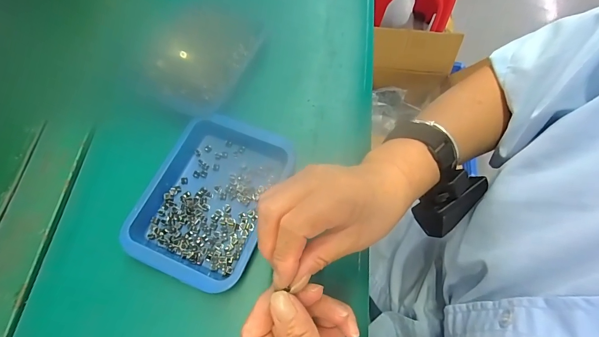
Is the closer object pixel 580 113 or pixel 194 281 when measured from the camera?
pixel 580 113

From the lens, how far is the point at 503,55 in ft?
0.997

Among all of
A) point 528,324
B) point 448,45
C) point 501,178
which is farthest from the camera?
point 448,45

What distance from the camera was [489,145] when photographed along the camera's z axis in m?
0.304

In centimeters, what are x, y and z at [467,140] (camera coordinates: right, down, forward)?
(15.5, -2.6, 29.9)

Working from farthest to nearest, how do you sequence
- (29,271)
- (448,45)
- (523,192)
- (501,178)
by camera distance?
1. (448,45)
2. (29,271)
3. (501,178)
4. (523,192)

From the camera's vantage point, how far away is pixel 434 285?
361 millimetres

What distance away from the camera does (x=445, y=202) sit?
271 millimetres

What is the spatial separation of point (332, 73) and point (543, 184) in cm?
24.3

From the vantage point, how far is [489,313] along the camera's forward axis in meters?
0.229

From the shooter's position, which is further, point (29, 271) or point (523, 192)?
point (29, 271)

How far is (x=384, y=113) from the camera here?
1148 millimetres

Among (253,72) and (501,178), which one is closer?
(501,178)

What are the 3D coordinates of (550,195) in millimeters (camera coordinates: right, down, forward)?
(169, 19, 219)

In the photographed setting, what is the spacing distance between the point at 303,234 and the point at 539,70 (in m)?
0.230

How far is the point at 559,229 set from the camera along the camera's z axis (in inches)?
8.01

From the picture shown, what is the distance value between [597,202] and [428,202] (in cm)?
11.0

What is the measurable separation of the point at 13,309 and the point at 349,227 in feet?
0.990

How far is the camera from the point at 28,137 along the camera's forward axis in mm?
361

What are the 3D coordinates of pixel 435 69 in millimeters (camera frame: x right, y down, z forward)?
(443, -321, 1053)

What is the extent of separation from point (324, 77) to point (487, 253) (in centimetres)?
25.2

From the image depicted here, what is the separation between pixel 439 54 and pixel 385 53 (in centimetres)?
16.6

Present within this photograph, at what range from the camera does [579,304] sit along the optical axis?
173mm
